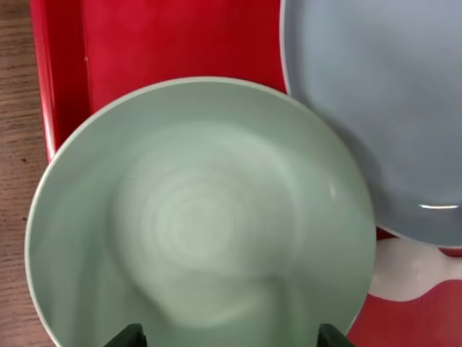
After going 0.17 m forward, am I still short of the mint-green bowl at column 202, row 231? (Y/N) N
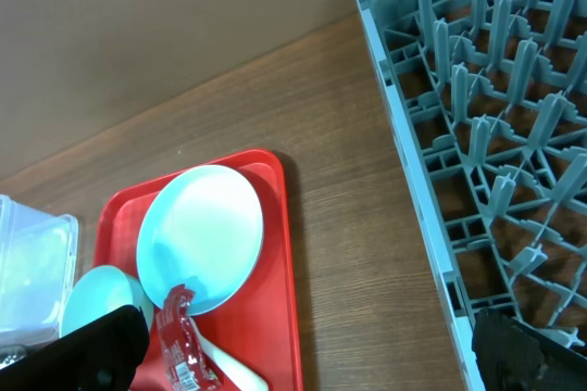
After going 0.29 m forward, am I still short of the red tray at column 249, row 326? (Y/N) N
